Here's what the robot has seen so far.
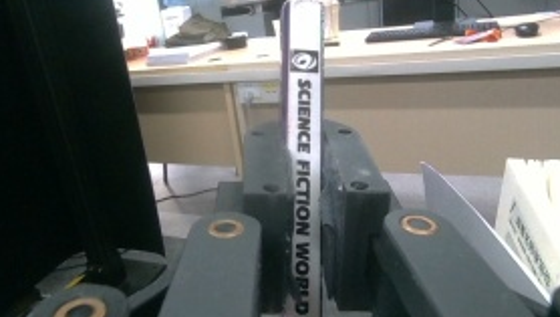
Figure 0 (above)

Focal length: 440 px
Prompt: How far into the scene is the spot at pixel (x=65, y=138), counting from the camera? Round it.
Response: 1.4m

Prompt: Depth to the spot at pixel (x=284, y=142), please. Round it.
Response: 0.1m

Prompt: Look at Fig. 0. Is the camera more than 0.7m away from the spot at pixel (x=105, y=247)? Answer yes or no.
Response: Yes

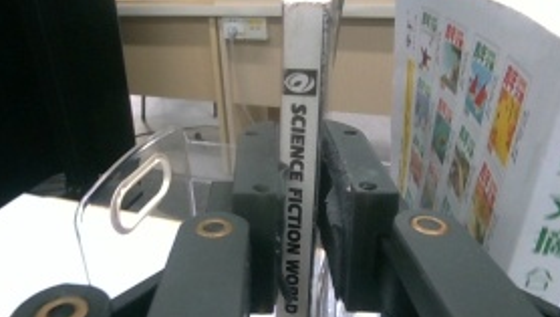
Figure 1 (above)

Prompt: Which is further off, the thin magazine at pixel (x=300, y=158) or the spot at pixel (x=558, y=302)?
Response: The spot at pixel (x=558, y=302)

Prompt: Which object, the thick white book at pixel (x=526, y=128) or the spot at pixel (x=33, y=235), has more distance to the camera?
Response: The spot at pixel (x=33, y=235)

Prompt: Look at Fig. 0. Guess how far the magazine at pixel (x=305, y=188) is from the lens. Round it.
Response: 0.1m

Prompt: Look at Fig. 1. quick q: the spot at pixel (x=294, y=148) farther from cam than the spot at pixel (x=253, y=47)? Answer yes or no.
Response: No

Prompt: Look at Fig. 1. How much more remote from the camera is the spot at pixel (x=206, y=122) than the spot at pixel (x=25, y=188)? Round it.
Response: 0.8m

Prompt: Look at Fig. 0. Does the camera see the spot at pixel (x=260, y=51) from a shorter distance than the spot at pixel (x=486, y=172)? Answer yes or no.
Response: No

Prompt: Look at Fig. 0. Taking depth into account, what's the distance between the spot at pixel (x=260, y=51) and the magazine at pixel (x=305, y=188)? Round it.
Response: 1.6m

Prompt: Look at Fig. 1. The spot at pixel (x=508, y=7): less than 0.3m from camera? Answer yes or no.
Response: Yes

